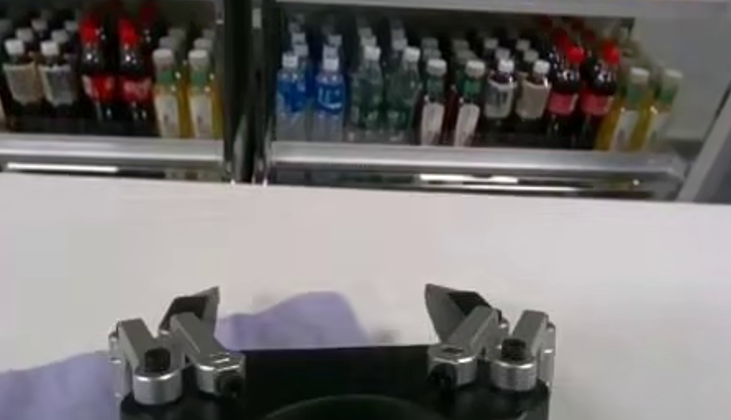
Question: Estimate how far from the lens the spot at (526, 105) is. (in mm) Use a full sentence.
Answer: Looking through the camera, the spot at (526, 105) is about 1167 mm away.

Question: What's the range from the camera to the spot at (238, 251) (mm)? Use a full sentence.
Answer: The camera's distance to the spot at (238, 251) comes out to 262 mm.

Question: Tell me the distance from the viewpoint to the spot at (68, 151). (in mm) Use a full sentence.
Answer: The spot at (68, 151) lies at roughly 1061 mm from the camera.

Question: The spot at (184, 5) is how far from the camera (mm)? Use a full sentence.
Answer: Judging by eye, the spot at (184, 5) is 1209 mm from the camera.

